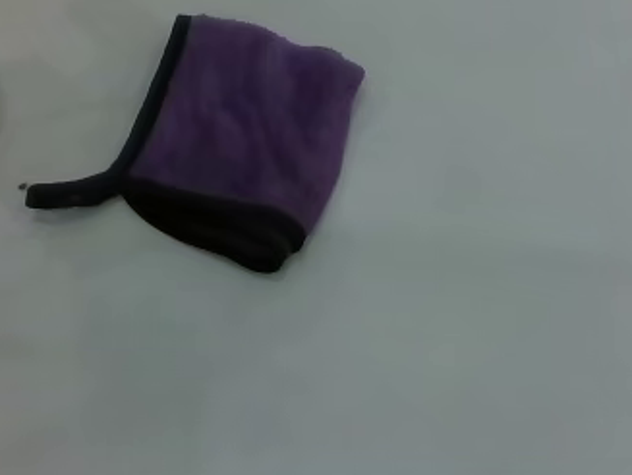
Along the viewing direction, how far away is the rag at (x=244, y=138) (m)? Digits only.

0.592

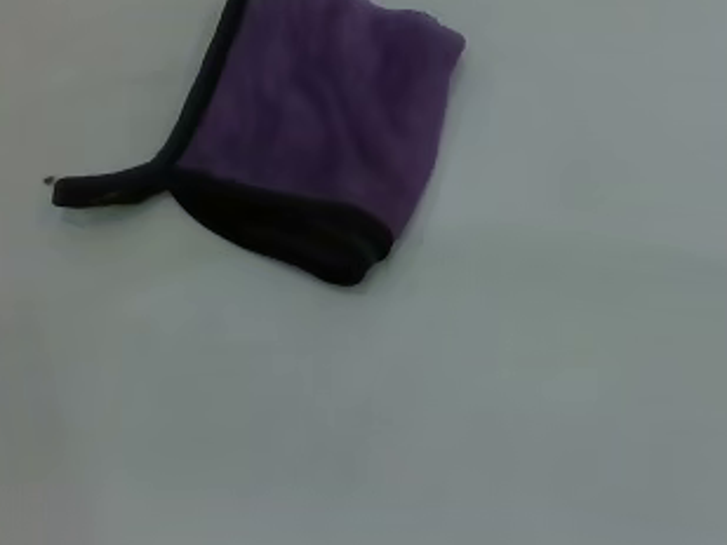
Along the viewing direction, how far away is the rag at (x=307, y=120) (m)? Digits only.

0.593

